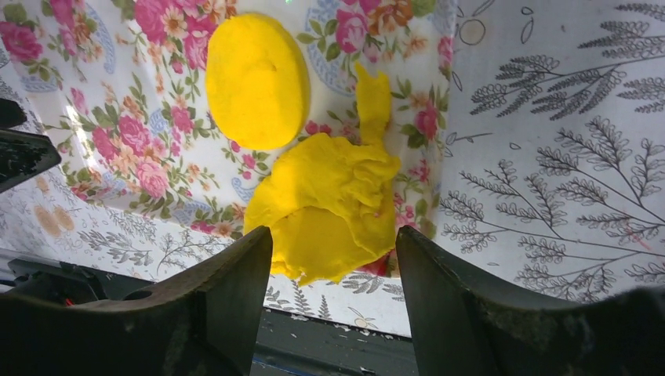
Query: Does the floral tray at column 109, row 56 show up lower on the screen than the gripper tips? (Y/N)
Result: N.
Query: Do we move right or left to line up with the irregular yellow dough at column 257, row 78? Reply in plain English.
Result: Hmm, left.
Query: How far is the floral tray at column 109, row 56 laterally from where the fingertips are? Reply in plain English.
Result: From here, 143 mm left.
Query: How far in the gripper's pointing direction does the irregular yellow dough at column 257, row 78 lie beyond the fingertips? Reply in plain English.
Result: 63 mm.
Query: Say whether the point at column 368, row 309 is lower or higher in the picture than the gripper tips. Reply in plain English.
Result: The point at column 368, row 309 is lower in the picture.
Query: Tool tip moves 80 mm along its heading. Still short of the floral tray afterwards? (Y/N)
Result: Y
